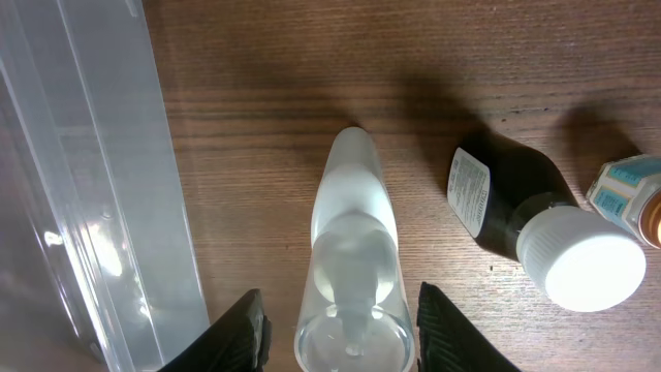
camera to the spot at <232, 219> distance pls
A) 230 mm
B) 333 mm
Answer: A)
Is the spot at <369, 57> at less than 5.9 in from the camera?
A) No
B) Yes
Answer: A)
